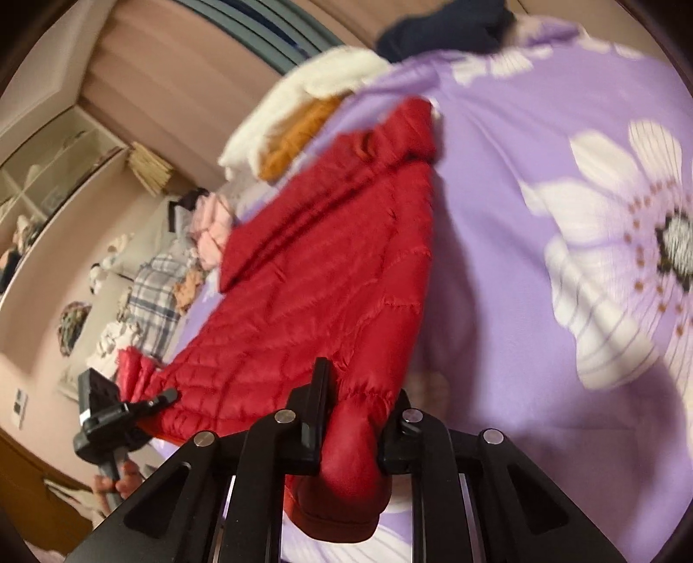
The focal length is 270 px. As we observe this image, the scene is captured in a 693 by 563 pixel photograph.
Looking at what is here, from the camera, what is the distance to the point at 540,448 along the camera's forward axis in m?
0.076

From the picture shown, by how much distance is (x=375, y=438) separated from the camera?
75mm

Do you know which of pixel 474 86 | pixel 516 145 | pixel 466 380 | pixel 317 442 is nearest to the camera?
pixel 317 442

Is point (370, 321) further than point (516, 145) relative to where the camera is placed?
No

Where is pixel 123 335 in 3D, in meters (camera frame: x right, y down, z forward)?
(-0.889, 0.151, 0.789)

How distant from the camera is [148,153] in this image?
3.845 ft

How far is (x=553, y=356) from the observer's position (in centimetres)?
9.1

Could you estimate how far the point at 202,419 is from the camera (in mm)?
201

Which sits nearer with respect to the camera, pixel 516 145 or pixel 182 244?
pixel 516 145

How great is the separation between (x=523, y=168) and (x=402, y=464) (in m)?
0.206

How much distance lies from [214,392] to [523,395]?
23.9 centimetres

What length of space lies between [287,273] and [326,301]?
0.344ft

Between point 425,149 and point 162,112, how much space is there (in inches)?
68.65

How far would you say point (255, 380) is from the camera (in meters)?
0.196

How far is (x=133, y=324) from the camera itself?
0.847 m

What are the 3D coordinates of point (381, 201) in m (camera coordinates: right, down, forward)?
(0.032, -0.087, 0.230)

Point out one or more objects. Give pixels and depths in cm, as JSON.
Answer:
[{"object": "jacket", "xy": [321, 269], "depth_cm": 24.3}]

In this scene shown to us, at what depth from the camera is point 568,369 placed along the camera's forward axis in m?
0.084
